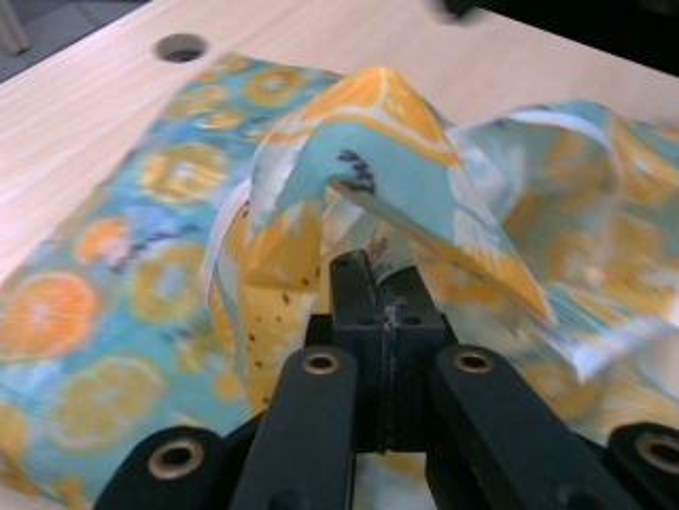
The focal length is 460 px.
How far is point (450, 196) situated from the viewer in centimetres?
9.2

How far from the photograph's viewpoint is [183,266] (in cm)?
23.9

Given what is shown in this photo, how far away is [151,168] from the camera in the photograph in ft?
0.920

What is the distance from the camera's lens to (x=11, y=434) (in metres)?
0.193

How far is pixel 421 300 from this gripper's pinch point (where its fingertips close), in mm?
28

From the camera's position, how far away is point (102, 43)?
17.15 inches

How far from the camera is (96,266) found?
238 millimetres

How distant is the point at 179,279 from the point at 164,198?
0.059 meters

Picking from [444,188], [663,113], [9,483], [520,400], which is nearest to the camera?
[520,400]

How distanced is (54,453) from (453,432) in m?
0.194

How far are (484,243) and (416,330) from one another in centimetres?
2.6

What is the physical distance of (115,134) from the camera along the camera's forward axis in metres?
0.364

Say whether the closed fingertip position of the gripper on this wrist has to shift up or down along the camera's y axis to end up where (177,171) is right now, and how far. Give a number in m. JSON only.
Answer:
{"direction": "up", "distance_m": 0.059}

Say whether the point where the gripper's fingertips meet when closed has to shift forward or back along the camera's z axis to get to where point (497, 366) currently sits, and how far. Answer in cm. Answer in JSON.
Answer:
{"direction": "back", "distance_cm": 4.4}

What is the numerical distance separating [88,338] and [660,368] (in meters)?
0.320

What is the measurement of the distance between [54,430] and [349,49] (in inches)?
15.58

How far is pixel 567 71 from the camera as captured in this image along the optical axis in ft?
1.446

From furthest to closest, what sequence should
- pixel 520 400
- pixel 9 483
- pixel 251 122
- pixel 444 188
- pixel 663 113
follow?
1. pixel 663 113
2. pixel 251 122
3. pixel 9 483
4. pixel 444 188
5. pixel 520 400

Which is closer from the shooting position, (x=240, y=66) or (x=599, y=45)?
(x=240, y=66)

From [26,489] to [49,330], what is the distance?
0.071 metres

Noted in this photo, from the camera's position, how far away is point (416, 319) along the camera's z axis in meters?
0.082

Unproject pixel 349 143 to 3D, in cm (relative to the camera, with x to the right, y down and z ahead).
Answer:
(0.2, -2.1, 8.8)

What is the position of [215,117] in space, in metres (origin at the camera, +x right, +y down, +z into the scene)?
(-0.085, -0.093, 0.312)

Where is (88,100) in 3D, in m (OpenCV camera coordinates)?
(-0.215, -0.131, 0.387)

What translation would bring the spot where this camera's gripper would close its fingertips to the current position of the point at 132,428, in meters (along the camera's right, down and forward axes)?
(-0.097, 0.068, 0.084)

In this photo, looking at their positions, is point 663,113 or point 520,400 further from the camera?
point 663,113

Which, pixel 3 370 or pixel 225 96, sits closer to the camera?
pixel 3 370
